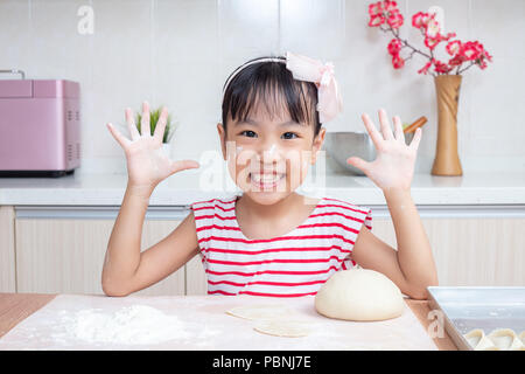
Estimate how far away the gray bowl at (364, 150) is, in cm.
191.6
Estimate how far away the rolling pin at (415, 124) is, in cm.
195.1
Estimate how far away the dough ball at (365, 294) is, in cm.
71.1
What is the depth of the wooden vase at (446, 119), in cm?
197.2
